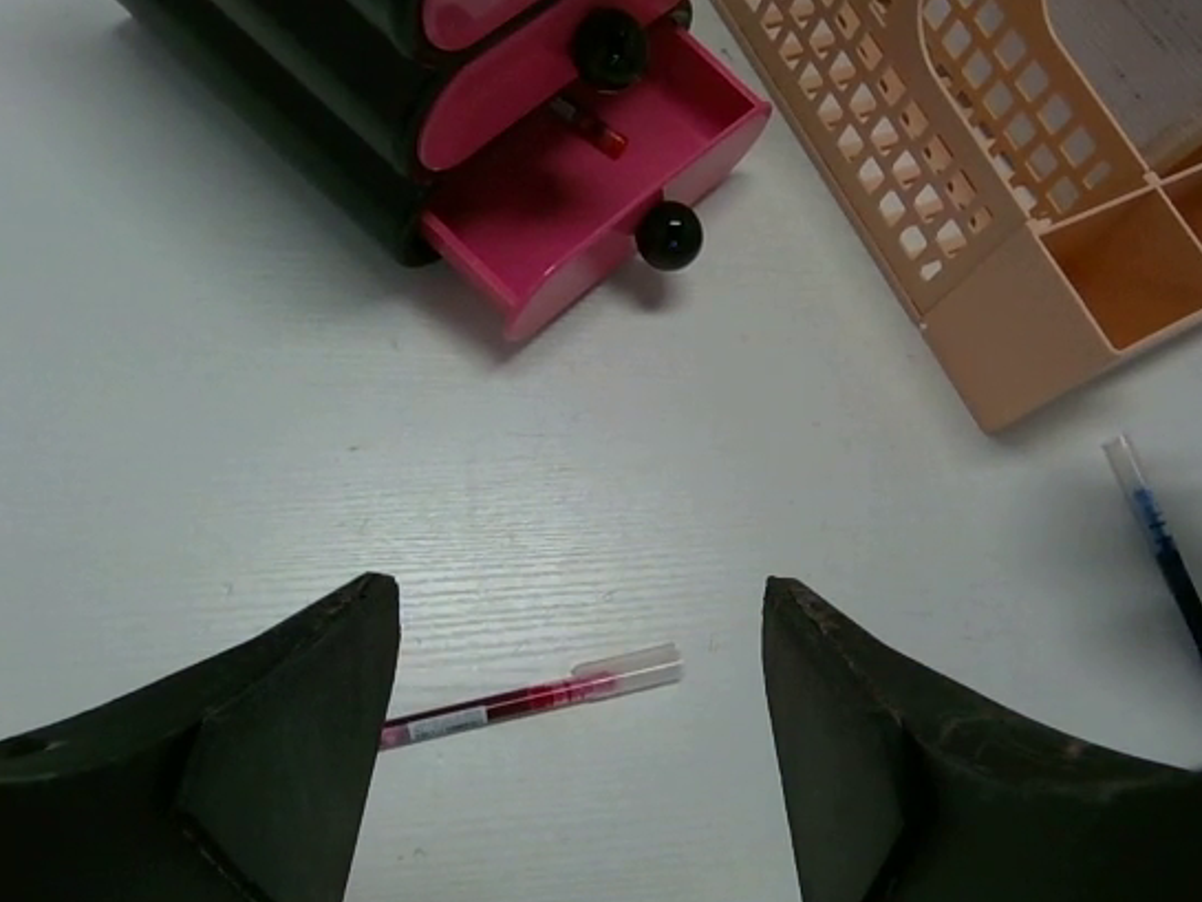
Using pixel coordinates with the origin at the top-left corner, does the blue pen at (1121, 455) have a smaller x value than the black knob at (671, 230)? no
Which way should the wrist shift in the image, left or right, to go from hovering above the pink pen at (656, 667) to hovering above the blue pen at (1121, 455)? right
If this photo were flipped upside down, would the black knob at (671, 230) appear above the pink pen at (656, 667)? no
